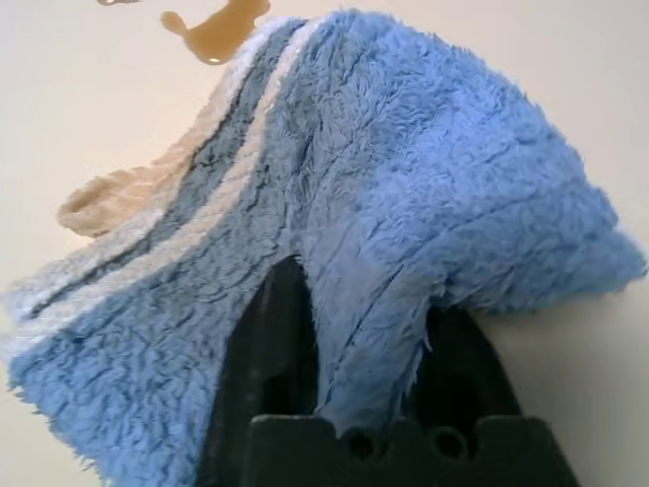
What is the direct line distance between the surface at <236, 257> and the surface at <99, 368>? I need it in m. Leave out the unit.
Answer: 0.051
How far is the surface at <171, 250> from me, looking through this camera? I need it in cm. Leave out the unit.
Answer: 12.4
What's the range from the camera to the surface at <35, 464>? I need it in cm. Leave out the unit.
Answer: 11.7
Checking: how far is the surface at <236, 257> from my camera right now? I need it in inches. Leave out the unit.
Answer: 4.9
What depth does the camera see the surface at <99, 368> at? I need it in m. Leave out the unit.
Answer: 0.116
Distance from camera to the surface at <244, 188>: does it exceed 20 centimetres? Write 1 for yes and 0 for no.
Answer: 0
